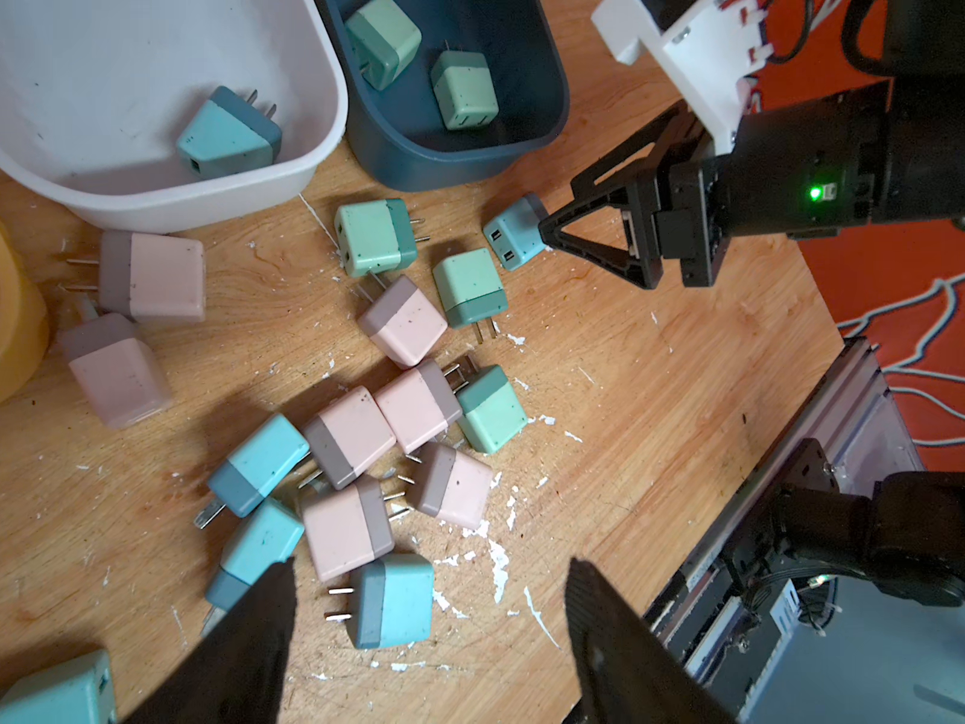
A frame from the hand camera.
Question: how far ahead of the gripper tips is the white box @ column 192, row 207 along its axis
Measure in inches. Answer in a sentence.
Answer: Along where the gripper points, the separation between its tips and the white box @ column 192, row 207 is 5.7 in.

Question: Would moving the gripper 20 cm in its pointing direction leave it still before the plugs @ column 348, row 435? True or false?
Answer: False

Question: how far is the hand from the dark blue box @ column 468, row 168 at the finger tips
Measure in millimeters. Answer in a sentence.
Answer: From the fingertips, the distance to the dark blue box @ column 468, row 168 comes to 244 mm.

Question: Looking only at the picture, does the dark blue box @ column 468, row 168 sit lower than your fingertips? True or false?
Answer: False.

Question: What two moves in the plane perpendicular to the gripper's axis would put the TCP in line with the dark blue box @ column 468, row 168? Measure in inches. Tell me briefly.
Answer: Move 1.1 in right and 2.6 in up.

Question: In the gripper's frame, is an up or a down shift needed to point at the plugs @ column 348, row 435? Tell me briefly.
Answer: Go down.

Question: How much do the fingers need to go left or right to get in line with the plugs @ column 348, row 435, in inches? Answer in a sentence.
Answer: To be in line with the plugs @ column 348, row 435, the fingertips should slide 1.7 in left.

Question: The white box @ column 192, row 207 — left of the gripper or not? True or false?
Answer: True

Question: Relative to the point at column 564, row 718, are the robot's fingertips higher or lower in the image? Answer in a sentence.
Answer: The robot's fingertips are higher in the image.

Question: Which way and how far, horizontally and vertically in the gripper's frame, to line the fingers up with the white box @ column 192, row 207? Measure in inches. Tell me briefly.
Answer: It's 4.5 in left and 2.2 in up.

